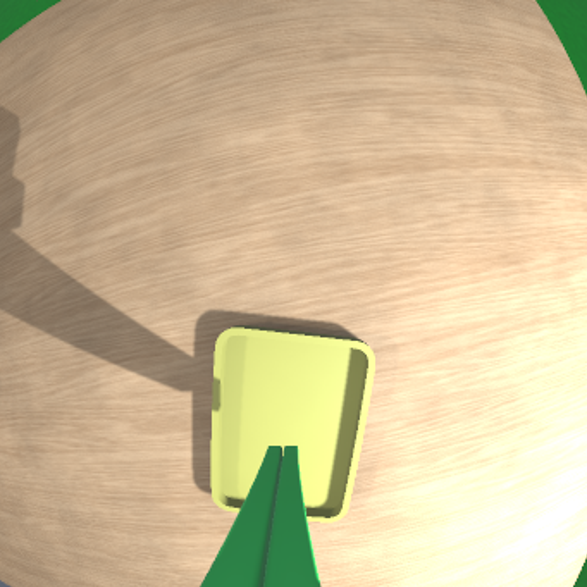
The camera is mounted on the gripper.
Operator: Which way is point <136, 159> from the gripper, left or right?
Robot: Left.
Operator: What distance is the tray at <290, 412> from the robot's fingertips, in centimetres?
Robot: 3.9 centimetres.
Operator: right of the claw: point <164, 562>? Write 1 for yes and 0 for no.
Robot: 0
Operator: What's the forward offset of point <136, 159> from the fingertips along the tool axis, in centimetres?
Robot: 4.2 centimetres.
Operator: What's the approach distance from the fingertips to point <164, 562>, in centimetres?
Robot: 4.2 centimetres.
